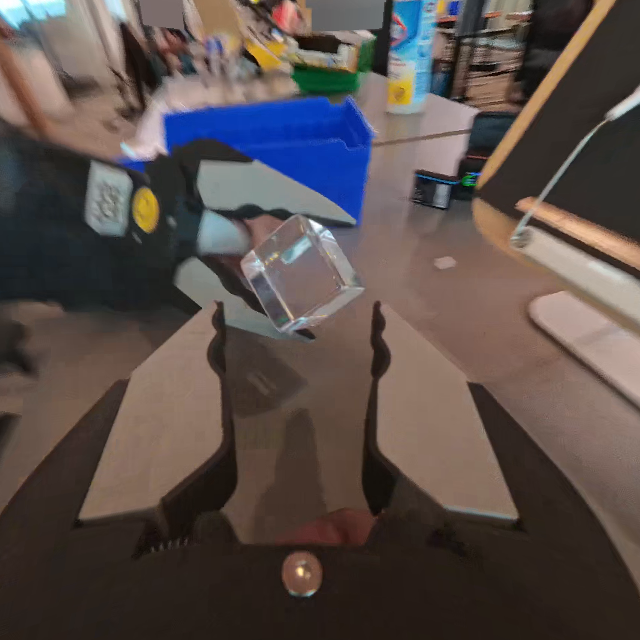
[request] Let me know the depth of the spot at x=26, y=178. (Unit: cm) Round it. Answer in JSON.
[reply] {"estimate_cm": 17}
[request] Need depth of the spot at x=263, y=368 from the camera. (Unit: cm) Round it. Answer in JSON.
[reply] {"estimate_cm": 27}
[request] Do you think the spot at x=143, y=378 or the spot at x=638, y=107 is closer to the camera? Answer in JSON.
[reply] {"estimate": "spot at x=143, y=378"}
[request] Where along the depth axis is the spot at x=536, y=50, counting from the camera? (Unit: cm) Round it. Answer in JSON.
[reply] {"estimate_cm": 219}
